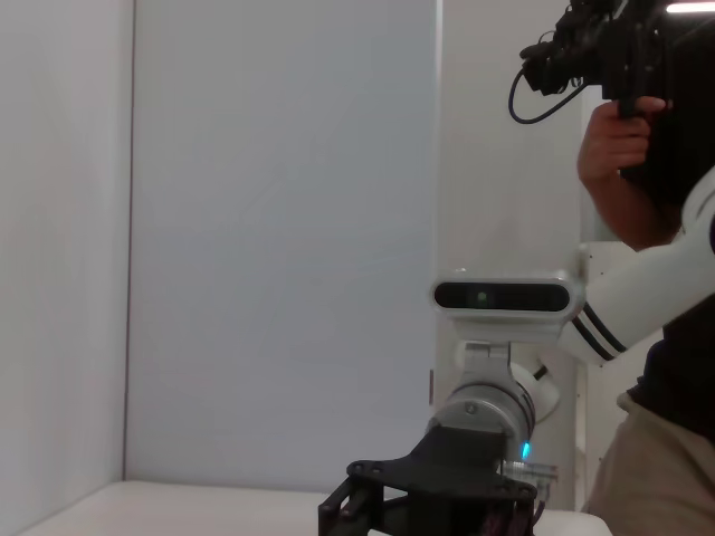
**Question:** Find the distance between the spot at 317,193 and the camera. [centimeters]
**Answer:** ~77.8 cm

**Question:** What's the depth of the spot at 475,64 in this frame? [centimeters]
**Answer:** ~144.5 cm

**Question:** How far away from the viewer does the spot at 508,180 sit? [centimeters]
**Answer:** ~145.2 cm

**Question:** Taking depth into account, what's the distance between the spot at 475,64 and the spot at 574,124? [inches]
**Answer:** ~9.6 in

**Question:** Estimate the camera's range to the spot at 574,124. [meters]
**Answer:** ~1.436 m

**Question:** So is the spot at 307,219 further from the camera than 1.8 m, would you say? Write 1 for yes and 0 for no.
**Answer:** 0

